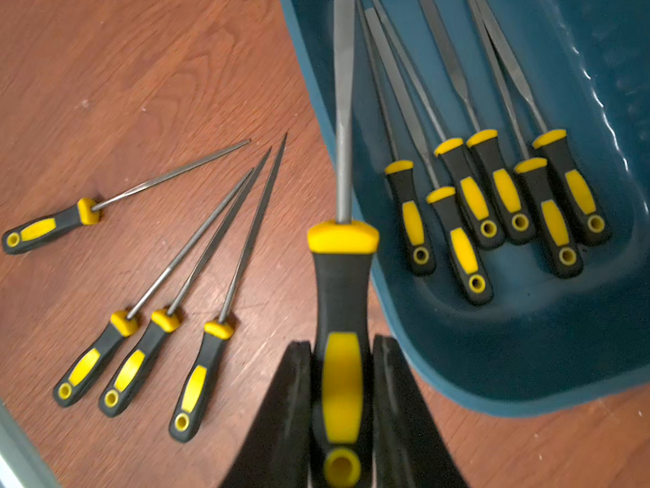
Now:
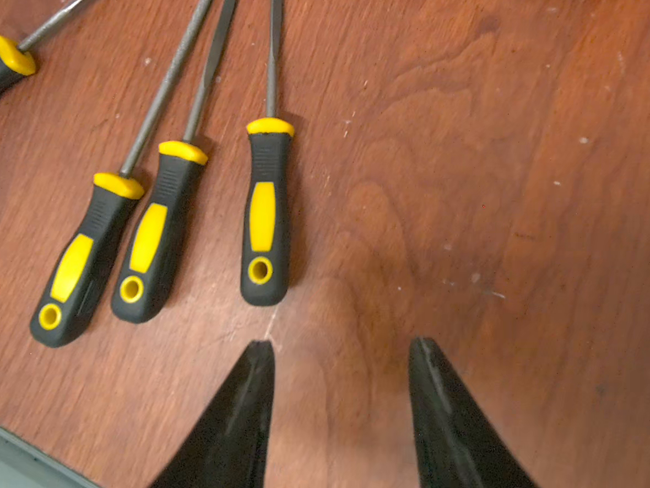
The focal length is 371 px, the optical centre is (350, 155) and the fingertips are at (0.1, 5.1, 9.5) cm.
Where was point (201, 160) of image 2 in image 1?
[174, 329]
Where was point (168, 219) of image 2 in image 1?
[144, 363]
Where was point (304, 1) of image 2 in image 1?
[267, 246]
